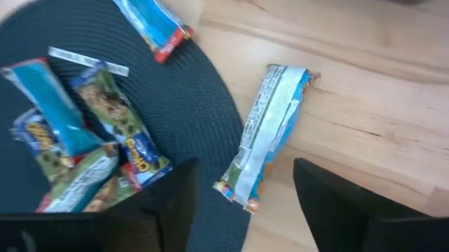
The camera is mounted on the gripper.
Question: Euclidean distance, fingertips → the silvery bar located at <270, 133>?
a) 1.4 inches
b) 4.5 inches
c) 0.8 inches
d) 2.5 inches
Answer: d

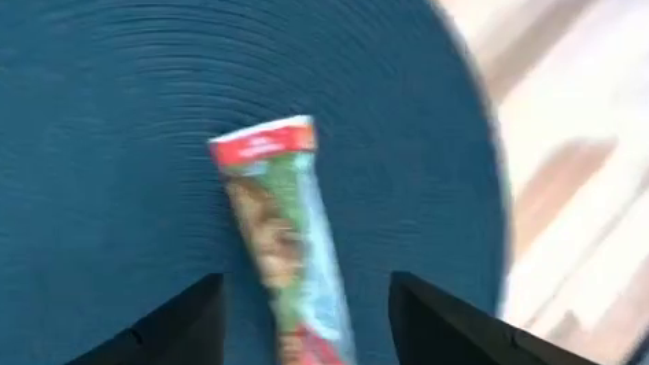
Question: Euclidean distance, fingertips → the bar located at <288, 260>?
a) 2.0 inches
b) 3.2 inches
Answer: b

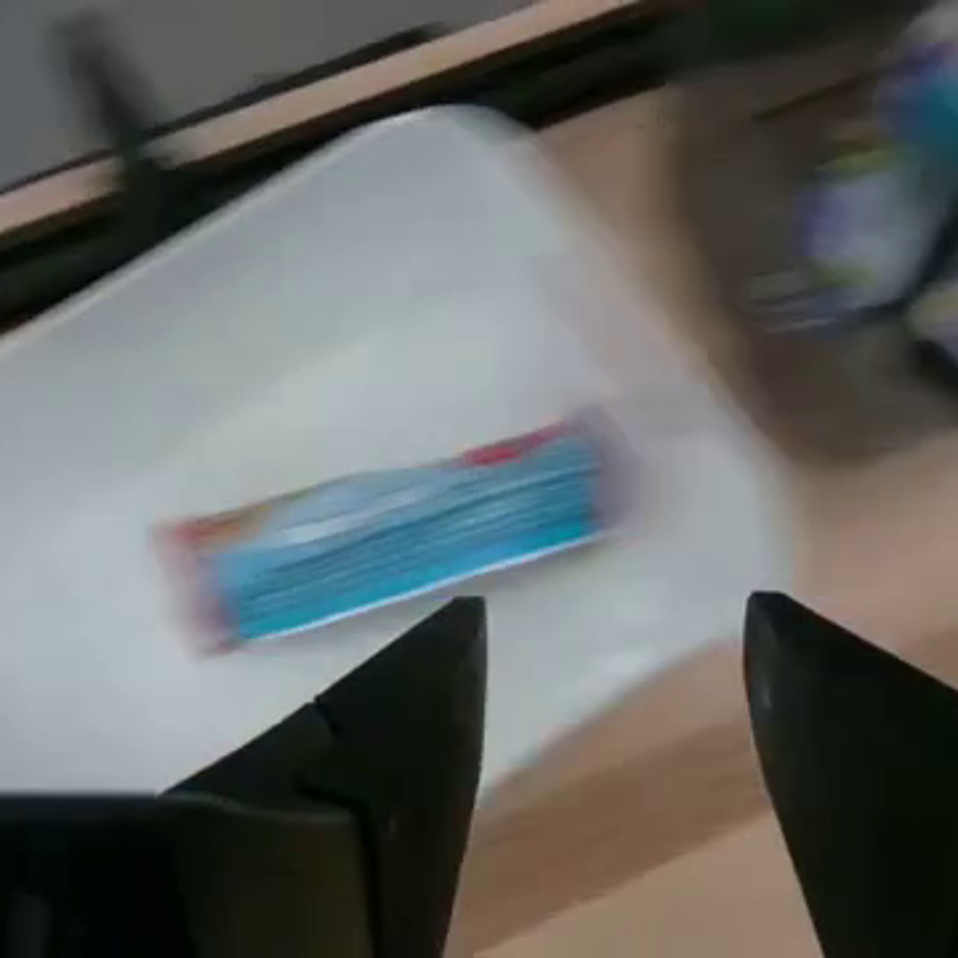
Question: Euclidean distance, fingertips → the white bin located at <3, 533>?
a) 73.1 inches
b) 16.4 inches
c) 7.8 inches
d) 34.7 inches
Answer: c

